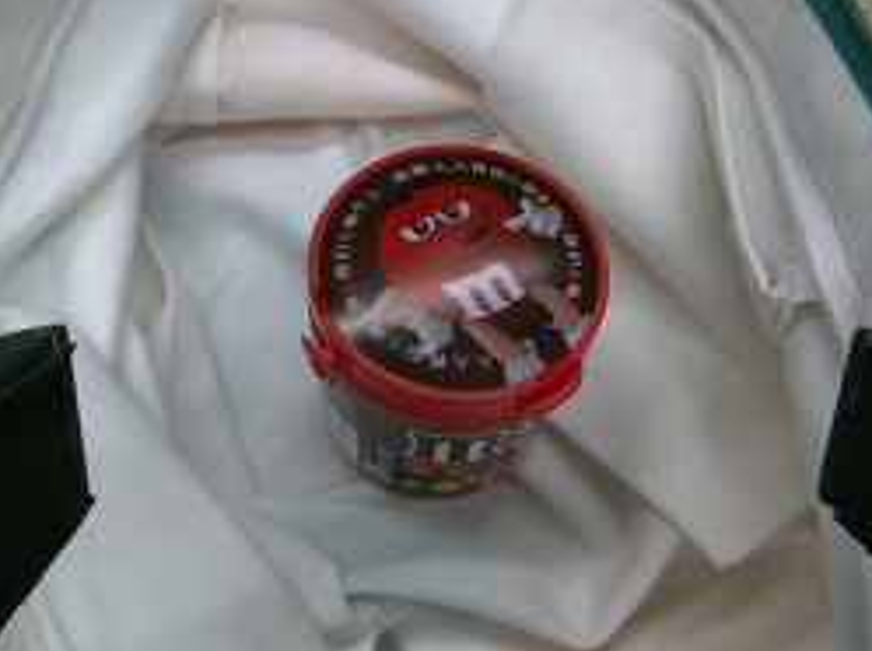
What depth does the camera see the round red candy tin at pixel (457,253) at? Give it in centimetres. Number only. 16.0
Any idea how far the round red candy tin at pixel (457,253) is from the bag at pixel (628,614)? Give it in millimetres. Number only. 104
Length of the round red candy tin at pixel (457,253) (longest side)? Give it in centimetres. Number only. 8.4
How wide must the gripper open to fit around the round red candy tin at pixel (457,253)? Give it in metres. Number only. 0.059
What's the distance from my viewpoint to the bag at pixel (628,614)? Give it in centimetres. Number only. 19.3
